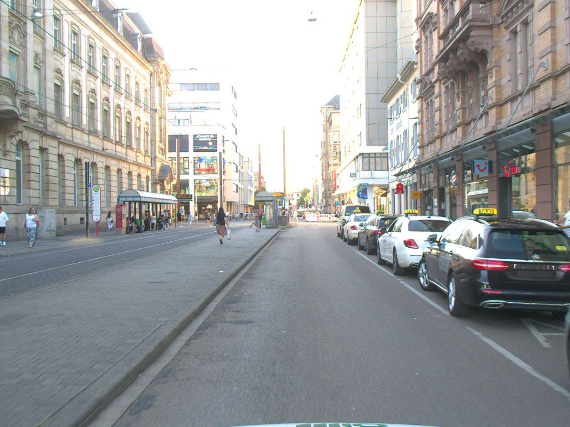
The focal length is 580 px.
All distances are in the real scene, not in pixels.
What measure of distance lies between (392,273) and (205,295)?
6.24 metres

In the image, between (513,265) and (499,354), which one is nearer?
(499,354)

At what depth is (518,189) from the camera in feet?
60.8

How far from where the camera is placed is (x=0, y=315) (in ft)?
26.0

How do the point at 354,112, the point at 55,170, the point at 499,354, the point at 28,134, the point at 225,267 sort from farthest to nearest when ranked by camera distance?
the point at 354,112, the point at 55,170, the point at 28,134, the point at 225,267, the point at 499,354

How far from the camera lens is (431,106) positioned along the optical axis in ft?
104

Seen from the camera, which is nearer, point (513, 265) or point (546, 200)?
point (513, 265)

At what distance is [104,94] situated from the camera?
167ft

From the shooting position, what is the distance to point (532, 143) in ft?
57.4

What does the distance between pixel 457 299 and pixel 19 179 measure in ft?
104

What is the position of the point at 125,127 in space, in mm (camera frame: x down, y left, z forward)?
(-7960, 15476, 56537)

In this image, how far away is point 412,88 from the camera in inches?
1442

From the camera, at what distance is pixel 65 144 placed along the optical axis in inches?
1624

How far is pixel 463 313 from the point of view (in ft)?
28.3

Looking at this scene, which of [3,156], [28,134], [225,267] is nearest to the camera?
[225,267]

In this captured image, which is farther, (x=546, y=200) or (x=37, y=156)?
(x=37, y=156)

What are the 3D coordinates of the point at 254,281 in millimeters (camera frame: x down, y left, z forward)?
(1462, 673, 12954)

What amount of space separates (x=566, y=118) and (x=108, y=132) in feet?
143

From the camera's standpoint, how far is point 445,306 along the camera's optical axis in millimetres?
9574

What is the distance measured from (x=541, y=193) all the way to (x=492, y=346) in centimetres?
1118

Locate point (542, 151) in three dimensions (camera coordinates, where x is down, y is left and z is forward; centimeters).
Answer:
(-174, -752, 1648)

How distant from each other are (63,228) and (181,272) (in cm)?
2844

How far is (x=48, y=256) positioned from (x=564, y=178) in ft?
57.5
